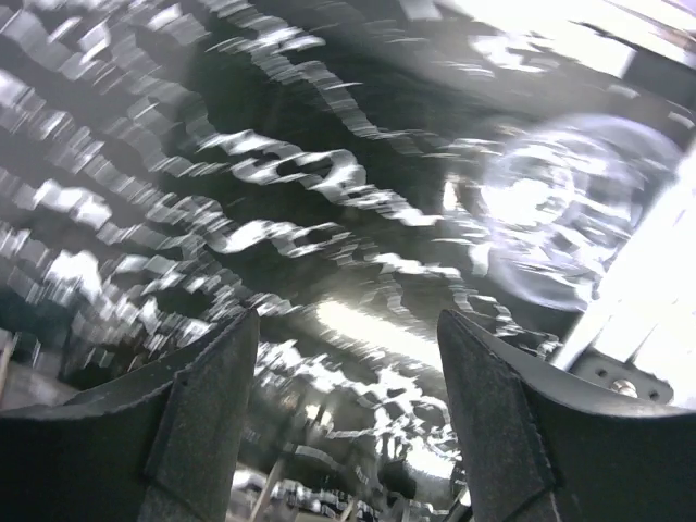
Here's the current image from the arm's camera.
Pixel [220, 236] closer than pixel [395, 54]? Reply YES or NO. NO
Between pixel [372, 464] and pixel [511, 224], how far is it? 220 millimetres
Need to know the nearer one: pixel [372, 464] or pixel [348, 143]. pixel [348, 143]
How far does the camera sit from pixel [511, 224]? 271 millimetres
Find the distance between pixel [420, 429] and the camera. 329 millimetres
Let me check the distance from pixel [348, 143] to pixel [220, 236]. 110 millimetres
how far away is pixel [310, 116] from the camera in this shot 263 millimetres
